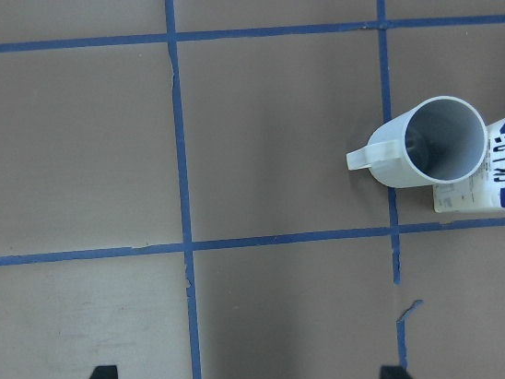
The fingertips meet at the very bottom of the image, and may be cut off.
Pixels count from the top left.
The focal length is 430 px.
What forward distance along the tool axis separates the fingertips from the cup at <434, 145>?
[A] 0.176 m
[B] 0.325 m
B

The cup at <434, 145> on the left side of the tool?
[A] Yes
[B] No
B

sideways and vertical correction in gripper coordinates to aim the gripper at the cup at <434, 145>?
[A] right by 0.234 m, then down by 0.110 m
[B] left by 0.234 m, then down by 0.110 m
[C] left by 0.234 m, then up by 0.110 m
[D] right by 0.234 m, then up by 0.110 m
D

